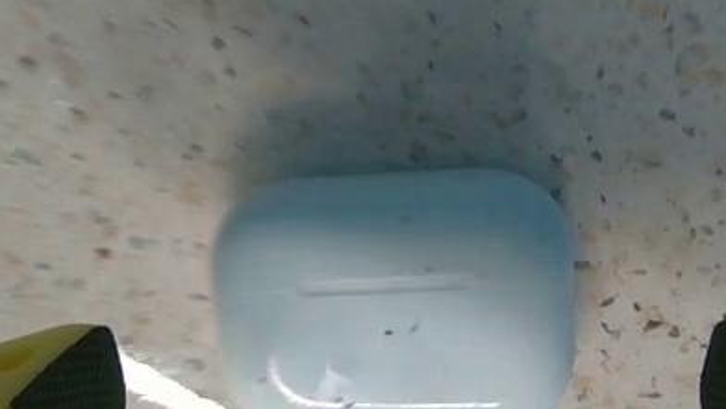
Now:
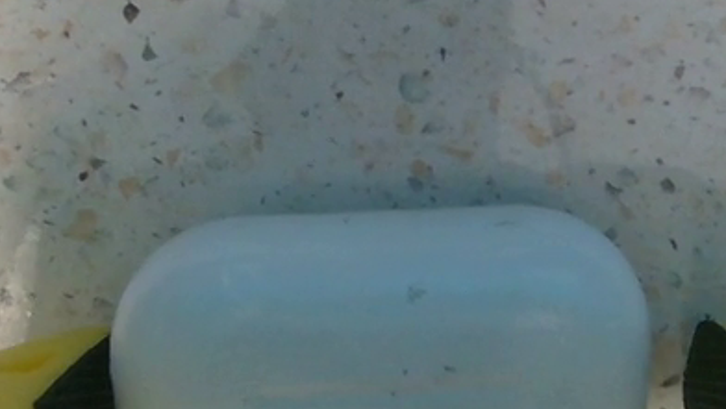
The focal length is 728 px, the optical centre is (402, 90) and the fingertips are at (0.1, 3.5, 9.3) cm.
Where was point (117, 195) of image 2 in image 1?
[209, 169]
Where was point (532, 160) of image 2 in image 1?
[497, 139]
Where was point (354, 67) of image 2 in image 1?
[368, 76]
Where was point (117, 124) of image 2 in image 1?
[209, 121]
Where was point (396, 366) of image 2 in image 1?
[393, 268]
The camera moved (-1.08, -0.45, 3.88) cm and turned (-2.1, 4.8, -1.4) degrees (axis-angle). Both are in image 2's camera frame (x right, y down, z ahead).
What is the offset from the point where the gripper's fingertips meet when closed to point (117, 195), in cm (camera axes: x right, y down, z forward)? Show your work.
In image 1: (209, 169)
Lens distortion: small
Without the rotation = (209, 169) rotated by (2.1, -4.8, 1.4) degrees = (141, 138)
Shift in y = 138 - 195 = -57 px
Pixels from centre = 138 - 90 = 48 px
Depth = (focal length * move down - pixels from centre * move ahead) / shift = (728 * (-0.45) - 48 * 3.88) / (-57) = (-327.6 - 186.24) / (-57) = -513.84 / (-57) = 9.0 cm
Right of the camera = (x - centre x) * depth / focal length = (117 - 402) * 9.0 / 728 = -3.5 cm
Down from the camera = (y - centre y) * depth / focal length = (195 - 90) * 9.0 / 728 = 1.3 cm
Offset = (right, down, depth) - fingertips = (-3.5, 1.3, 9.0) - (0.1, 3.5, 9.3) = (-3.6, -2.2, -0.3) cm
If I closed now, would that point be between the fingertips? no
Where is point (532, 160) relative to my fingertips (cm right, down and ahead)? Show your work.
In image 1: (497, 139)
Lens distortion: small
Without the rotation = (497, 139) rotated by (2.1, -4.8, 1.4) degrees = (434, 114)
Shift in x = 434 - 532 = -98 px
Pixels from centre = 434 - 402 = 32 px
Depth = (focal length * move right - pixels from centre * move ahead) / shift = (728 * (-1.08) - 32 * 3.88) / (-98) = (-786.24 - 124.16) / (-98) = -910.4 / (-98) = 9.3 cm
Right of the camera = (x - centre x) * depth / focal length = (532 - 402) * 9.3 / 728 = 1.7 cm
Down from the camera = (y - centre y) * depth / focal length = (160 - 90) * 9.3 / 728 = 0.9 cm
Offset = (right, down, depth) - fingertips = (1.7, 0.9, 9.3) - (0.1, 3.5, 9.3) = (1.6, -2.6, 0.0) cm
If I closed now, would that point be between the fingertips? no
